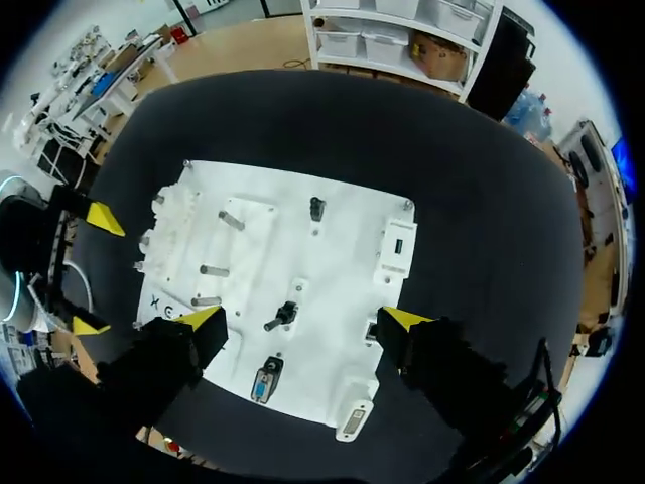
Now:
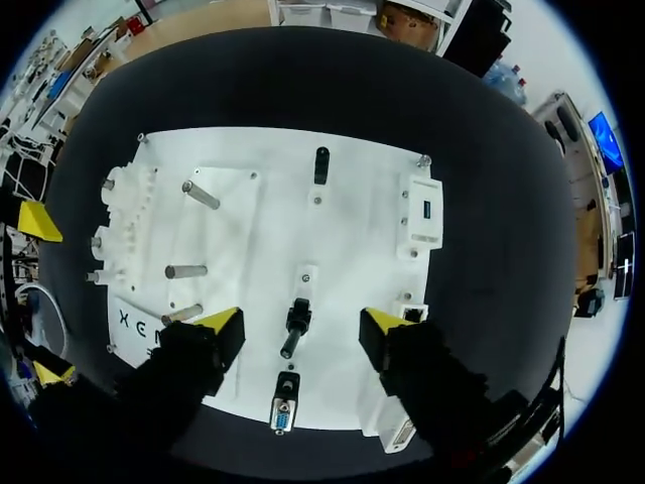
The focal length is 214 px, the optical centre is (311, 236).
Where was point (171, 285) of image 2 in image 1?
[200, 281]
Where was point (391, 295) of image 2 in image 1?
[364, 311]
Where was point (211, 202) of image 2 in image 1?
[238, 225]
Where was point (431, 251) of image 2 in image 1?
[404, 280]
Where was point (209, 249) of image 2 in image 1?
[232, 258]
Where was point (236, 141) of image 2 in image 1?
[261, 180]
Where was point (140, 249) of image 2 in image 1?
[178, 251]
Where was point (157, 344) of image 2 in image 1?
hidden
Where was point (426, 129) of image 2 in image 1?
[418, 175]
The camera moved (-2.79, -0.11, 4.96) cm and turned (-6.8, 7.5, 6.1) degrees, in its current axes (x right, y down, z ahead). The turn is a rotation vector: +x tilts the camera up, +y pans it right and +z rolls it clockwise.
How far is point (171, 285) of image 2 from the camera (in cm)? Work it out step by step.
In image 1: (200, 281)
Lens distortion: too large to triangulate
Depth by eye ~ 14.0 cm
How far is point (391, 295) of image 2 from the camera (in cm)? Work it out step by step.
In image 1: (364, 311)
Lens distortion: too large to triangulate
Depth by eye ~ 13.9 cm
